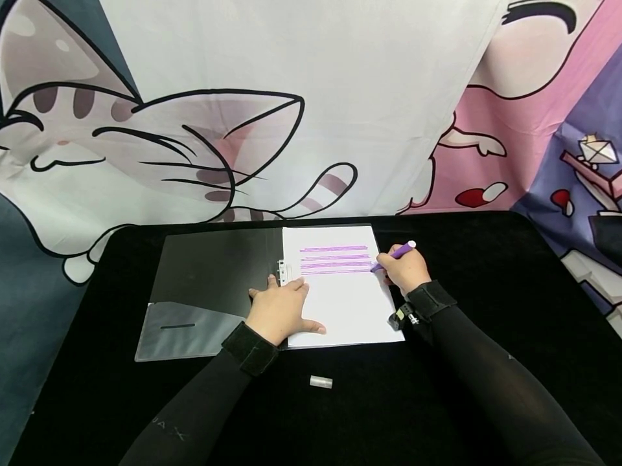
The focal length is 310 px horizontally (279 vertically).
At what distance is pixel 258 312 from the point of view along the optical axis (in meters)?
0.49

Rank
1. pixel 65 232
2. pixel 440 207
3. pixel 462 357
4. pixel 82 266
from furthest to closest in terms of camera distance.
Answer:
pixel 440 207
pixel 82 266
pixel 65 232
pixel 462 357

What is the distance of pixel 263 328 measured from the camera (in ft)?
1.51

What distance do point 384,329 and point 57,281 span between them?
22.85 inches

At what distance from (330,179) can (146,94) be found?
0.36 metres

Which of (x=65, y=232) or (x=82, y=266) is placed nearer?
(x=65, y=232)

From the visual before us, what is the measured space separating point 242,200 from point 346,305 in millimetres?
332

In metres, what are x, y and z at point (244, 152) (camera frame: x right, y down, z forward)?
(-0.123, -0.163, 0.564)

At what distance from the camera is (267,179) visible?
0.63 metres

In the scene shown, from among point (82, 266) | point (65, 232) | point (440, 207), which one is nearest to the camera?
point (65, 232)

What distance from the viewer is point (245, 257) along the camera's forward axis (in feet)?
2.18

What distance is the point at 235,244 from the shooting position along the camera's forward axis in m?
0.69

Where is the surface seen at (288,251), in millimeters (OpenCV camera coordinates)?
(-50, 46, 682)

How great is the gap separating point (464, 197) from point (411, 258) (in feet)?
0.92

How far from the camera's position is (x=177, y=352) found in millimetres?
532

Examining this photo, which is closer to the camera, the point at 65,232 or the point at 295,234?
the point at 65,232

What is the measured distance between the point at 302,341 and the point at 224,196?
1.204ft

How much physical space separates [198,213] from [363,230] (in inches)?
15.37

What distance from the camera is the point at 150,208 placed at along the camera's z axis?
681mm

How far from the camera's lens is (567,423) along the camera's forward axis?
1.218ft

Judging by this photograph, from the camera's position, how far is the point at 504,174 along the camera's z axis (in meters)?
0.71

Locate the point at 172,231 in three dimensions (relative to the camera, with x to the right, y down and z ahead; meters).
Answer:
(-0.332, -0.005, 0.723)

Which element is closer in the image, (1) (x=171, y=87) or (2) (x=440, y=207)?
(1) (x=171, y=87)
